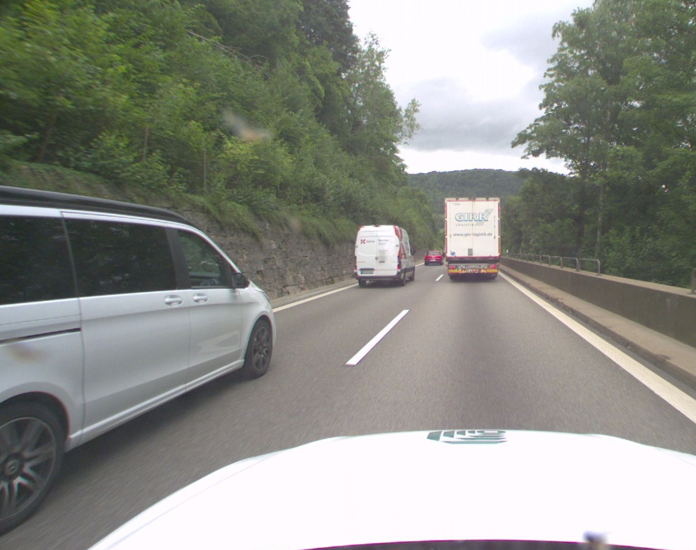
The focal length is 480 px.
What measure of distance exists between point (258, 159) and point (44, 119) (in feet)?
22.9

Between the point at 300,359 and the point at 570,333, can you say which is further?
the point at 570,333

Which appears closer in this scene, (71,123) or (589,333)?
(589,333)

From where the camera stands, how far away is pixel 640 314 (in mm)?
7771

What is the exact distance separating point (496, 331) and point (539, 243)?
42570 mm

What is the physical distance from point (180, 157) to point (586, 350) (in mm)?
11225

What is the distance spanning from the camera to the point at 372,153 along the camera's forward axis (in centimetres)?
6514

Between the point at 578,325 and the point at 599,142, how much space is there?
23656 millimetres

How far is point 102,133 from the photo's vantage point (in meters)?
10.9

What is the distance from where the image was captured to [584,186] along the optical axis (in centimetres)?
3576

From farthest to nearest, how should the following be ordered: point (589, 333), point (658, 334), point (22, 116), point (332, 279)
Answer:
point (332, 279) > point (22, 116) > point (589, 333) > point (658, 334)

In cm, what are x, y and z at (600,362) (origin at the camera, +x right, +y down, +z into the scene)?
(333, 116, 586)

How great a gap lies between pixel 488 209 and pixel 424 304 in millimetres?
9062

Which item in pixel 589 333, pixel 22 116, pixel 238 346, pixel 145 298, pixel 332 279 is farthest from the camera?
pixel 332 279

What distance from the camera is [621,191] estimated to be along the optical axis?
28.3 m

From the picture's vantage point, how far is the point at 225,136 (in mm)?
18383

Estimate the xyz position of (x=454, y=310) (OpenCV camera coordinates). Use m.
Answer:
(2.70, 0.89, 11.86)

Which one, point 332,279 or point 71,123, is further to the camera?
point 332,279

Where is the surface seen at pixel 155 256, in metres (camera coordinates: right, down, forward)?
(-1.60, -0.17, 4.69)

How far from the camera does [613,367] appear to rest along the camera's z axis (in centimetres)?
558

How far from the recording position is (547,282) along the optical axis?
17.8 m

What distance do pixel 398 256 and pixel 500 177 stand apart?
239 inches

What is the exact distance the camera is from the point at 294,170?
65.1 ft
